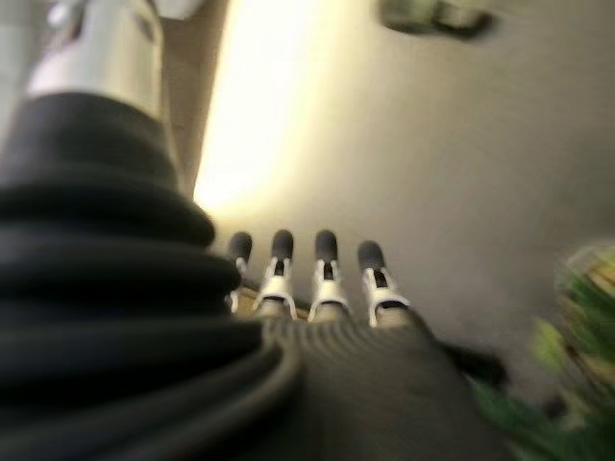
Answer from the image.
**Length of the straight line joining the spot at pixel (233, 108) and the spot at pixel (240, 159)?
(A) 19 cm
(B) 11 cm**
(B) 11 cm

**How far does the camera sit from the spot at pixel (233, 108)?
(A) 57 cm
(B) 363 cm
(C) 196 cm
(D) 105 cm**
(A) 57 cm

**Find the difference in distance from the camera, the spot at pixel (256, 87) versus the spot at pixel (217, 68).
(A) 13 cm
(B) 21 cm**
(A) 13 cm

**Depth estimate for the spot at pixel (240, 159), please.
(A) 63 cm
(B) 38 cm**
(A) 63 cm

**Need depth of the spot at pixel (307, 256) from the camera.
(A) 9 cm
(B) 73 cm
(C) 37 cm
(D) 19 cm**
(B) 73 cm

**Estimate how far from the lens the spot at pixel (184, 145) is.
(A) 45 cm
(B) 94 cm**
(A) 45 cm

